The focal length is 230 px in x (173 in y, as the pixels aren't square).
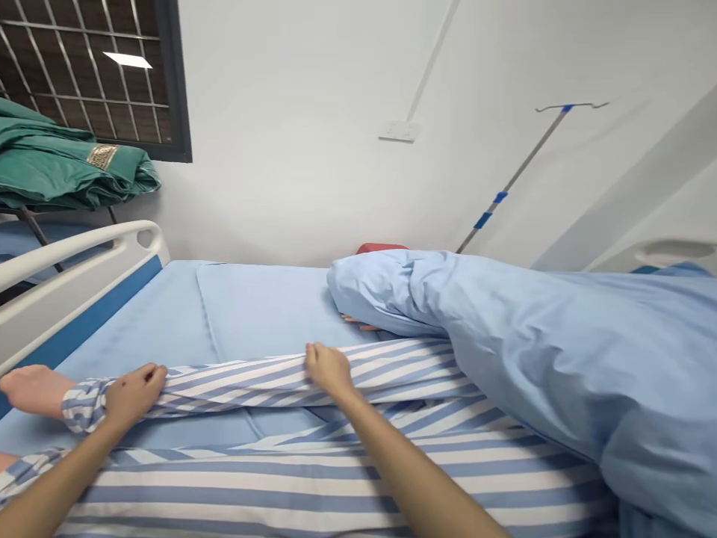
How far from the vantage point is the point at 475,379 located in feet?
1.530

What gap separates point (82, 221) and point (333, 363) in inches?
68.22

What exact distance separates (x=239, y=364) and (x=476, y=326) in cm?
41.5

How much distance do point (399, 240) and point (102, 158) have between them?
4.835 ft

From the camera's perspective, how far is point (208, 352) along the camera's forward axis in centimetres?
46.8

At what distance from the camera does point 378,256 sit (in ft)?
2.350

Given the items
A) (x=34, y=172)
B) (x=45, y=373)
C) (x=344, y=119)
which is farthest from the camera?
(x=344, y=119)

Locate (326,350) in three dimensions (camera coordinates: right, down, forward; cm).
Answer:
(-5.9, 19.6, 42.8)

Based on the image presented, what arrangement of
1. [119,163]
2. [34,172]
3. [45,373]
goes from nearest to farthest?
[45,373]
[34,172]
[119,163]

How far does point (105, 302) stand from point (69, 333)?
4.97 inches

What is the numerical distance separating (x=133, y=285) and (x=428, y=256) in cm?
87.2

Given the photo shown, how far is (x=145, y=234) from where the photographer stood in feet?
2.411

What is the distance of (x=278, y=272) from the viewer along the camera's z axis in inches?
34.64

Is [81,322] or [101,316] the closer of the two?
[81,322]

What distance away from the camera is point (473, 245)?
5.122 ft

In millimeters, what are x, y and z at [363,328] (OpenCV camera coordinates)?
(7, 230, 722)

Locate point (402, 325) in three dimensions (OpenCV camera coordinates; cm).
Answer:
(9.5, 18.3, 63.2)

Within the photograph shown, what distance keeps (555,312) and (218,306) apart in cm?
69.9

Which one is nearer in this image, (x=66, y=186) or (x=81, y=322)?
(x=81, y=322)

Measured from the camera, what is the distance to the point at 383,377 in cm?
47.6

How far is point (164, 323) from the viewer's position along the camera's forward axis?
0.492 meters

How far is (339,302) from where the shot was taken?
72.8cm

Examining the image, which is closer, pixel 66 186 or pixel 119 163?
pixel 66 186
